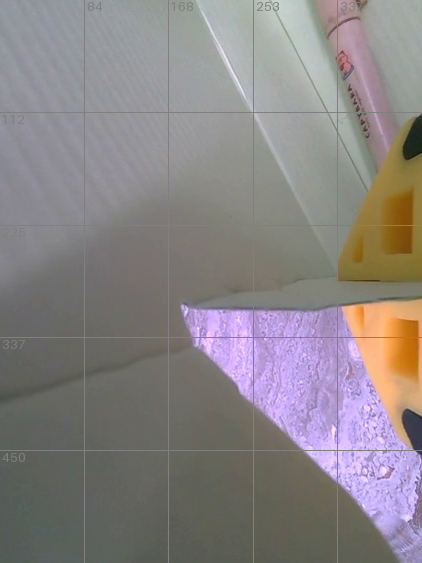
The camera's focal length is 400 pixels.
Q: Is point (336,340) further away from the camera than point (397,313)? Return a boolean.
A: true
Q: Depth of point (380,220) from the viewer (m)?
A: 0.070
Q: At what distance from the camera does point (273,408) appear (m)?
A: 0.240
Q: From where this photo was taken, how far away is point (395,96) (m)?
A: 0.142
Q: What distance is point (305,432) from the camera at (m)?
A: 0.223
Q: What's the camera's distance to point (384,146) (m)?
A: 0.144
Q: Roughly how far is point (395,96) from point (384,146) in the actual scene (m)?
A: 0.018
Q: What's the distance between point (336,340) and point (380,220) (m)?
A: 0.130
